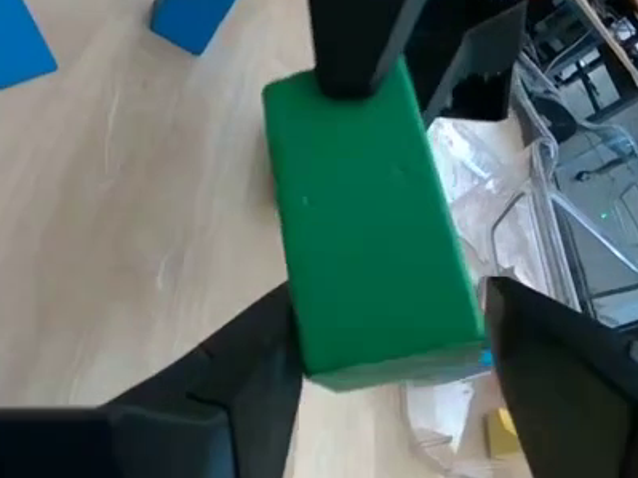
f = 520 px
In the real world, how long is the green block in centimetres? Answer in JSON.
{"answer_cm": 5.0}
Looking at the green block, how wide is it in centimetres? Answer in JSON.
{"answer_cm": 2.8}
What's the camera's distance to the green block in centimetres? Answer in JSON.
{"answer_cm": 8.4}
